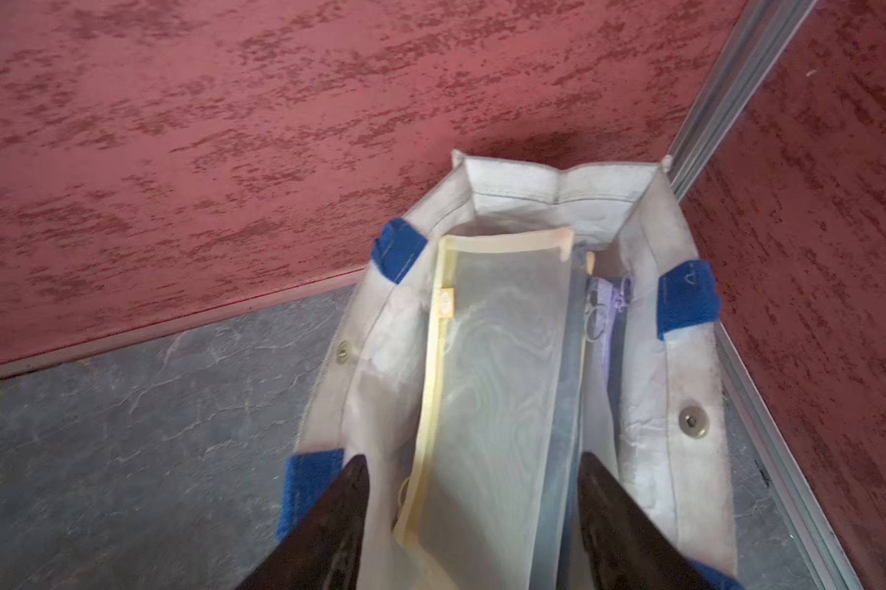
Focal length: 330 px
1. The purple pouch near (608, 306): nearer than 300 millimetres to the end effector's fingertips? Return a boolean.
true
2. gripper to the canvas bag near (511, 178) move?? left right up down fwd back
Use millimeters. Roughly is fine.
right 30 millimetres, then up 48 millimetres, then forward 185 millimetres
